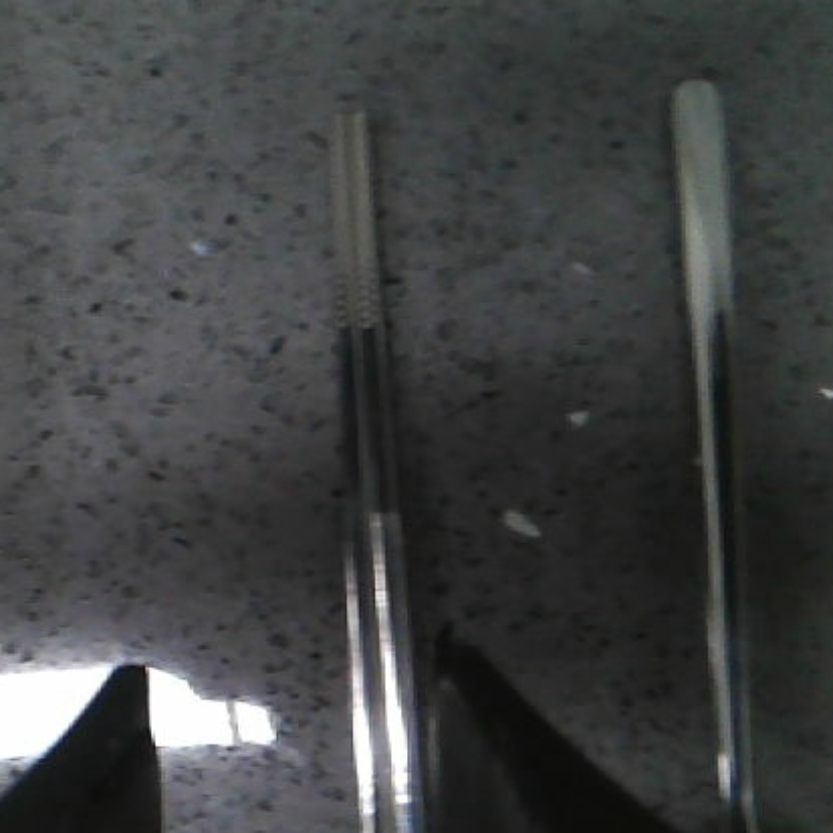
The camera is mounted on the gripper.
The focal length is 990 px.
For the fingers to point straight at the spoon located at (x=696, y=105), how much horizontal and vertical travel is needed?
A: 2.9 inches to the right and 2.6 inches down B: 2.9 inches to the left and 2.6 inches up C: 2.9 inches to the left and 2.6 inches down D: 2.9 inches to the right and 2.6 inches up
=> D
Measured only along the gripper's pointing direction, how far away from the fingertips is the spoon located at (x=696, y=105)?
A: 7.5 inches B: 2.0 inches C: 1.0 inches D: 3.9 inches
=> D
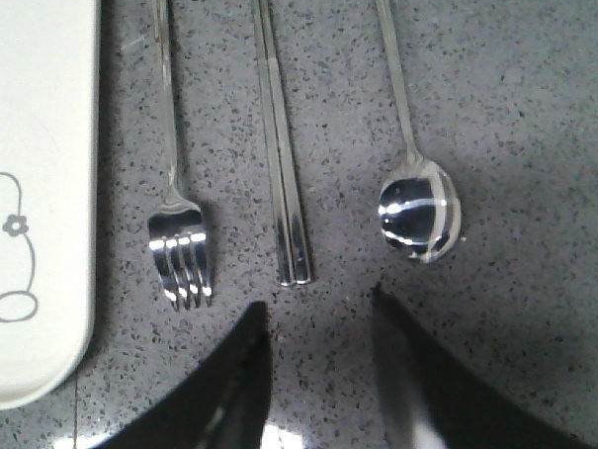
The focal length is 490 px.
Measured only along the gripper's pointing direction, how far away from the fingertips is the fork located at (x=176, y=222)?
A: 0.8 inches B: 2.3 inches C: 1.4 inches D: 3.9 inches
=> D
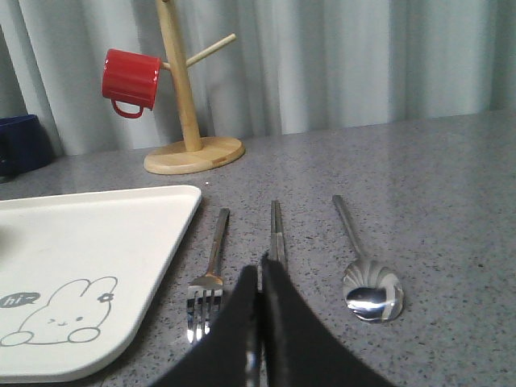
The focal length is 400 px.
Measured only along the gripper's pointing direction, how far away from the fingertips is the spoon?
A: 6.9 inches B: 4.7 inches
=> B
